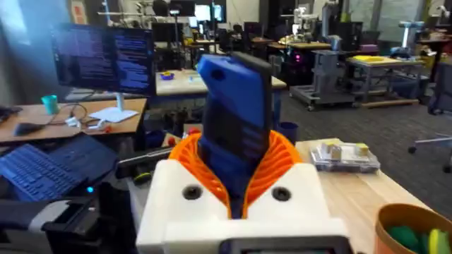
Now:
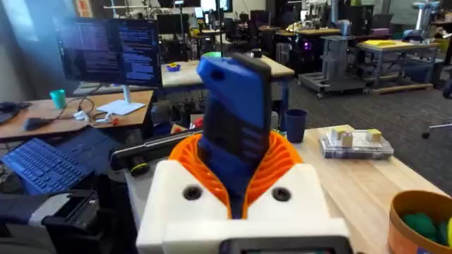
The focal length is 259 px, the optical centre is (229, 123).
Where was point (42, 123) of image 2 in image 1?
[32, 128]
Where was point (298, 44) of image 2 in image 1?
[290, 57]
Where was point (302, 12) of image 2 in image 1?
[294, 26]
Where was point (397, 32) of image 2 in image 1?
[384, 49]
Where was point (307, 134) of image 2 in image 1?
[298, 146]
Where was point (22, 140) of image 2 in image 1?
[12, 146]
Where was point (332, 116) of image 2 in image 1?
[322, 128]
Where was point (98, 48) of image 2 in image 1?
[93, 55]
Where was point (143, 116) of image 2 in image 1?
[136, 123]
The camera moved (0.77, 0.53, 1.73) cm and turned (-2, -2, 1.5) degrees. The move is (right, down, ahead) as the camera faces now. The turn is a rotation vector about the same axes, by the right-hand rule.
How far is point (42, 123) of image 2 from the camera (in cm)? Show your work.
In image 1: (32, 128)
Lens distortion: small
Corrected for the turn = (32, 128) rotated by (2, 2, -1.5) degrees = (46, 124)
Disparity in x = 46 - 42 = 4 px, too small to triangulate
Estimated depth ~ 110.6 cm
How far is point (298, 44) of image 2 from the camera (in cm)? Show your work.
In image 1: (290, 57)
Lens distortion: small
Corrected for the turn = (290, 57) rotated by (2, 2, -1.5) degrees = (298, 45)
Disparity in y = 45 - 44 = 1 px, too small to triangulate
Estimated depth ~ 391.6 cm
